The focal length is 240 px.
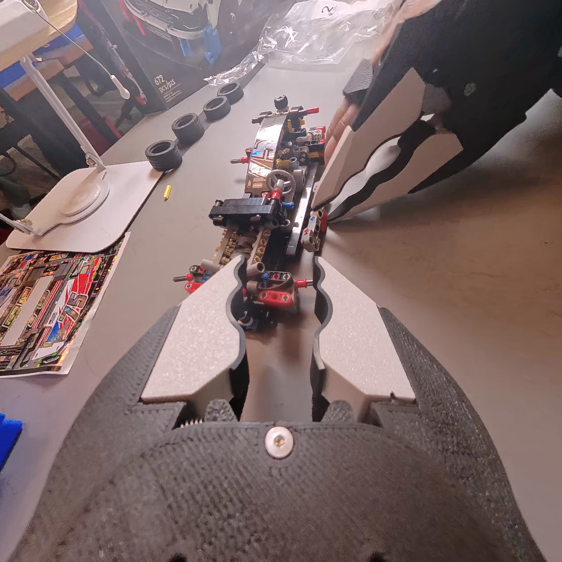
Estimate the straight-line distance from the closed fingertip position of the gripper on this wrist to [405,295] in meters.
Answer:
0.092

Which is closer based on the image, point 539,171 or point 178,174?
point 539,171

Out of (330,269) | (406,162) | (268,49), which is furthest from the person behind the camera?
(268,49)

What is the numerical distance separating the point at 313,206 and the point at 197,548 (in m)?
0.197

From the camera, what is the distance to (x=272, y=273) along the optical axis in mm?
166

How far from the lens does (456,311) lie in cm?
15.2

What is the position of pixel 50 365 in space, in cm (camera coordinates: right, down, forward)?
(-20.1, 7.4, 20.6)

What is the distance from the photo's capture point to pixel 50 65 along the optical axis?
1.023m

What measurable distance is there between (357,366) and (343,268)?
0.126m

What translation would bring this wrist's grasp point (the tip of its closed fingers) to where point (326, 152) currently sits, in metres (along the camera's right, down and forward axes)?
(0.037, -0.090, 0.039)

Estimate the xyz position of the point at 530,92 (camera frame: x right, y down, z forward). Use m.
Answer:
(0.141, -0.107, 0.133)

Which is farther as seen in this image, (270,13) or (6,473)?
(270,13)

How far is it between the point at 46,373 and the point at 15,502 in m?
0.089

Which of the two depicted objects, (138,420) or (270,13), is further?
(270,13)

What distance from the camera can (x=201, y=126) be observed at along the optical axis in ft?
1.177

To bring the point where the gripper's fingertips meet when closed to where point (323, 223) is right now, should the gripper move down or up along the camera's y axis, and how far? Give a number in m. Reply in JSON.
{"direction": "up", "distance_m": 0.036}

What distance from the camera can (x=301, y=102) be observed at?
335 millimetres

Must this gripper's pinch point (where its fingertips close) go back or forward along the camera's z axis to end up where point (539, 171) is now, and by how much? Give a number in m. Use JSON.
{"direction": "forward", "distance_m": 0.033}

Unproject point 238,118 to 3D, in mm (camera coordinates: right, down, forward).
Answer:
(-64, -248, 359)

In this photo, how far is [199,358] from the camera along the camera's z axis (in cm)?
7.3

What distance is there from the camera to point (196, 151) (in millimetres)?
343

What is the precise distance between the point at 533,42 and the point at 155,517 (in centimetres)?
23.4

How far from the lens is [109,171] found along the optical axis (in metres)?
0.373

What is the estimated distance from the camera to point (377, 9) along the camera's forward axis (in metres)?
0.356

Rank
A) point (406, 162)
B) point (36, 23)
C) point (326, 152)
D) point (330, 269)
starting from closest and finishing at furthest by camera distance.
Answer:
point (330, 269) → point (406, 162) → point (326, 152) → point (36, 23)

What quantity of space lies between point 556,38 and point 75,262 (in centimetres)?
42.9
